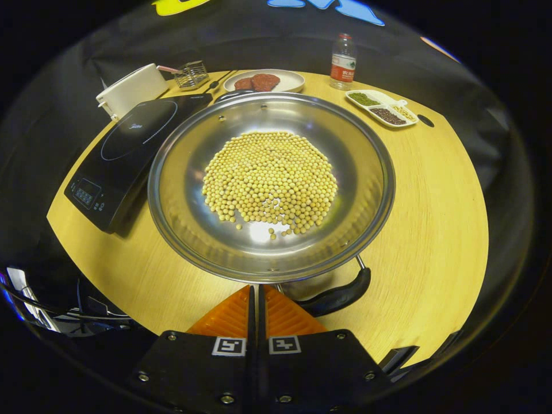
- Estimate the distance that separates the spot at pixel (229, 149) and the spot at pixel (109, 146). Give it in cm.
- About 27.1 centimetres
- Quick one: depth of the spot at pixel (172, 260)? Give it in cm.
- About 19.9 centimetres
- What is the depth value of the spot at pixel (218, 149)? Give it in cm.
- About 23.8 centimetres
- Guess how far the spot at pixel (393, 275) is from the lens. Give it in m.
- About 0.180 metres
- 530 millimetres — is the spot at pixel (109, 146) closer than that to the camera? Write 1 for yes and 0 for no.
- 1
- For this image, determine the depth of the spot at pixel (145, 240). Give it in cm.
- About 20.9 centimetres
